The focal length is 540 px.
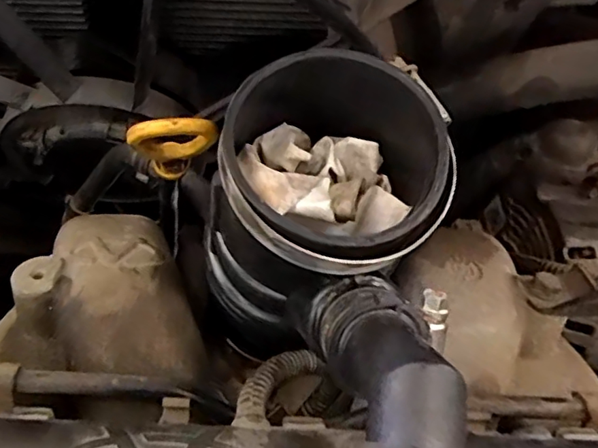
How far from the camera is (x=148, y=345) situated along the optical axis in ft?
0.740

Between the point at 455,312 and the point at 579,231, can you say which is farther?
the point at 579,231

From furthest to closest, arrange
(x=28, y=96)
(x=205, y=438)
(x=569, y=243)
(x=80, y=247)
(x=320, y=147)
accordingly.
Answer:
1. (x=28, y=96)
2. (x=569, y=243)
3. (x=80, y=247)
4. (x=320, y=147)
5. (x=205, y=438)

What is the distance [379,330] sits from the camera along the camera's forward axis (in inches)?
6.24

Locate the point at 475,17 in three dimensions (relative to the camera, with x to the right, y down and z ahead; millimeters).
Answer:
(113, -136, 362)

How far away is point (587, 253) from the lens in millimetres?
297

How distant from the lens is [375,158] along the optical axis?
0.705ft

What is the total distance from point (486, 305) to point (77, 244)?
0.601 feet

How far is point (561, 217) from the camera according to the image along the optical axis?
306mm

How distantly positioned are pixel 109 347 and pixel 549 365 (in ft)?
0.636

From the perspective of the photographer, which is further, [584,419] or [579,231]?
[579,231]

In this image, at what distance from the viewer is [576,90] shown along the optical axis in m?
0.324

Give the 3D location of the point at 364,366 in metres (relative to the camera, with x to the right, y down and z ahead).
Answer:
(0.016, 0.036, 0.152)

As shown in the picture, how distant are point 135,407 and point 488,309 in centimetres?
15.4

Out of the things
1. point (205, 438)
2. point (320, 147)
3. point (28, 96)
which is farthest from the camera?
point (28, 96)

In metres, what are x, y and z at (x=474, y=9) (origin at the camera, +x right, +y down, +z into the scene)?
(0.111, -0.139, 0.355)

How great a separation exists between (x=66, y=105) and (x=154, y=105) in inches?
2.43

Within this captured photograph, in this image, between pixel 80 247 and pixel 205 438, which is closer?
pixel 205 438

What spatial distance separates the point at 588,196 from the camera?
32.0 centimetres

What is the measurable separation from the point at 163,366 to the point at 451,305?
0.124 metres

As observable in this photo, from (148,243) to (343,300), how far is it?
0.381ft

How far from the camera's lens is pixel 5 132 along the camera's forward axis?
381mm

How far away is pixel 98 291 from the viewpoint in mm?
228
